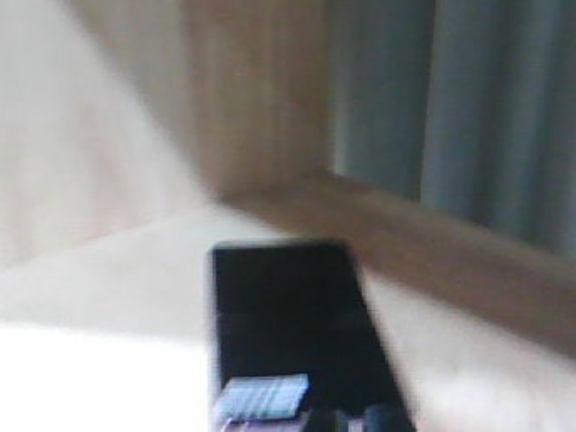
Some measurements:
[request] Is the gap between the camera and point <5, 265> smaller than 10 inches?
[reply] No
[request] Give me the depth of point <92, 168>.
[reply] 17.9 inches
[request] How far is point <501, 370> from me, looking through this camera?
[reply] 14.1 inches
[request] What distance is point <238, 131> from the camera at?
[reply] 20.5 inches
[request] Which object has the greater depth, point <303, 161> or point <205, 241>?
[reply] Point <303, 161>
[request] How far back from the lens is point <183, 79>?
[reply] 18.9 inches
